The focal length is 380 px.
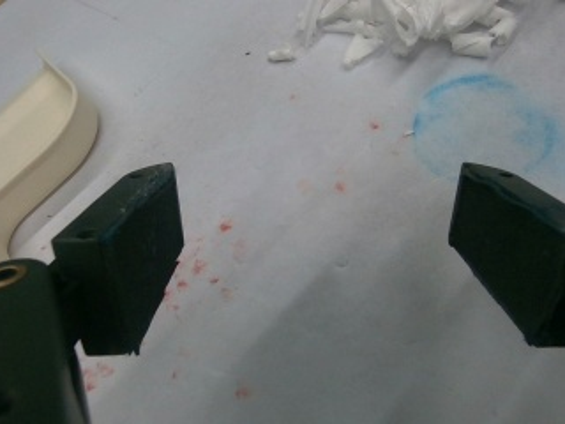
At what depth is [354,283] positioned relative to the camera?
0.121m

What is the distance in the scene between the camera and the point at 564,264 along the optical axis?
0.065m

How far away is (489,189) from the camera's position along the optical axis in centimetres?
8.1

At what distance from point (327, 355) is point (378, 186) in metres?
0.060

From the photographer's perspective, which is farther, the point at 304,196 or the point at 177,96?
the point at 177,96

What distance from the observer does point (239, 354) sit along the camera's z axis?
0.122 metres

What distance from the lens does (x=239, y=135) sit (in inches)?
6.59

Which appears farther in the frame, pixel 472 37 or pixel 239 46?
pixel 239 46

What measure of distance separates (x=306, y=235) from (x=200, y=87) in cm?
10.3

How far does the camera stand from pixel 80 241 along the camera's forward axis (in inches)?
2.82

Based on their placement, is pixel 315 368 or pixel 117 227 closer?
pixel 117 227

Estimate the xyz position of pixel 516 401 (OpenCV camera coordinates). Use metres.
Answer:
(0.059, 0.048, 0.093)

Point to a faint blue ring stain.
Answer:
(484, 124)

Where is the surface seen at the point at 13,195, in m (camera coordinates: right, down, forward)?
(-0.119, -0.007, 0.172)

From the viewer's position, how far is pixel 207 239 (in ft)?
0.482

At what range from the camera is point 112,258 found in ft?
0.241

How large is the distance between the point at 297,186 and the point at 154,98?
10.2cm

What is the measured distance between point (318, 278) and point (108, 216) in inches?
2.72
